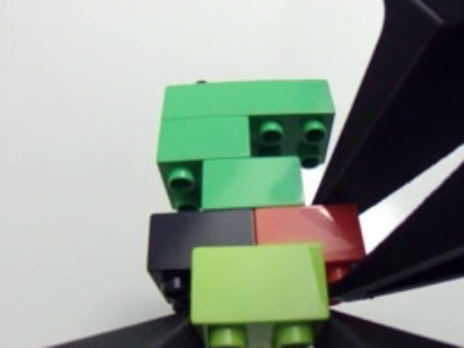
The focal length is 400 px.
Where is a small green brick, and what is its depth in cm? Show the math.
Pixel: (249, 184)
Endpoints: (202, 185), (301, 180)
Apparent size = √((301 − 202)² + (185 − 180)²) = 99 px
Actual size ≈ 3.1 cm
Distance from the camera = focal length × actual size ÷ apparent size = 400 × 3.1 ÷ 99 = 12.5 cm
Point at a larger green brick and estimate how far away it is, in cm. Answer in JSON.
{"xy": [284, 106], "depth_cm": 14.1}
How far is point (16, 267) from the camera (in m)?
0.236
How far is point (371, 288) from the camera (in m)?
0.100
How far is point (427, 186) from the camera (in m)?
0.278
